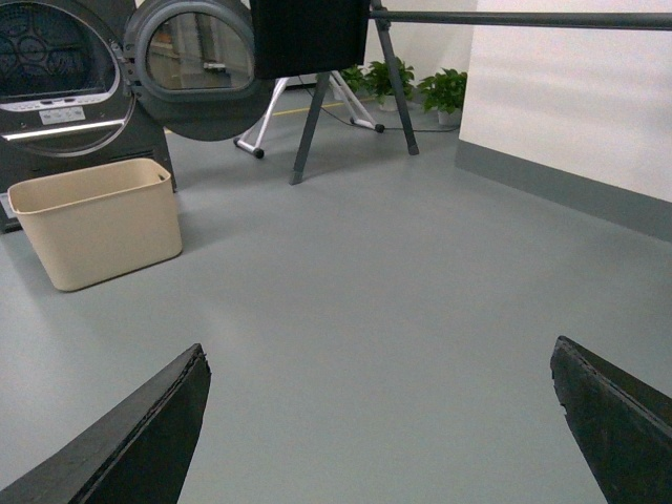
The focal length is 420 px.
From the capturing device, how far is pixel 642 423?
73mm

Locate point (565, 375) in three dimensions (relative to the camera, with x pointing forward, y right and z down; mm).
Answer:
(94, 52, 27)

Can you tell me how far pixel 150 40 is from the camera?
1.229 metres

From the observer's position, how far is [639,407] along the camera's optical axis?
74 mm

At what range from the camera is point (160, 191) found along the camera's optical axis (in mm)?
1069

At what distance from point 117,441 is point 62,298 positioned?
1193 mm

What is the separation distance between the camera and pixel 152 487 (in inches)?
2.99

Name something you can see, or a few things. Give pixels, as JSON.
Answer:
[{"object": "hamper", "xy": [96, 221]}]

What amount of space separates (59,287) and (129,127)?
1.856 ft

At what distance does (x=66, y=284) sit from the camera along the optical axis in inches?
41.13

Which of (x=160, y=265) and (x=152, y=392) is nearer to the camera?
(x=152, y=392)

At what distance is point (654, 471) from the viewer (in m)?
0.071

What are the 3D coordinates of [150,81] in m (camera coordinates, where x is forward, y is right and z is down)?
(1.256, -0.562, -0.533)

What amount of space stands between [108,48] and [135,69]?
0.287ft

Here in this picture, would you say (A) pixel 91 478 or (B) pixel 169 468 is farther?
(B) pixel 169 468

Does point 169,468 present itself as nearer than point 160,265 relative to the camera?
Yes

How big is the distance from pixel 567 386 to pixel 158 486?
88mm

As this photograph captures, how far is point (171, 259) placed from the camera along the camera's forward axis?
1.197 metres
